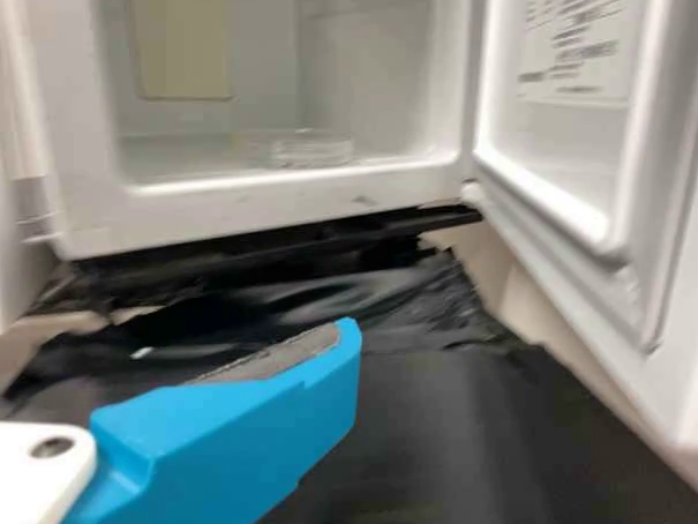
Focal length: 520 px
The distance between the lens and the point at (272, 186) is three hundred three millimetres.
The distance between the lens and the point at (280, 184) is three hundred five millimetres.
The distance between the lens and the point at (297, 90) is five hundred forty-four millimetres.
The distance between the lens and the point at (207, 188) is two hundred eighty-four millimetres.
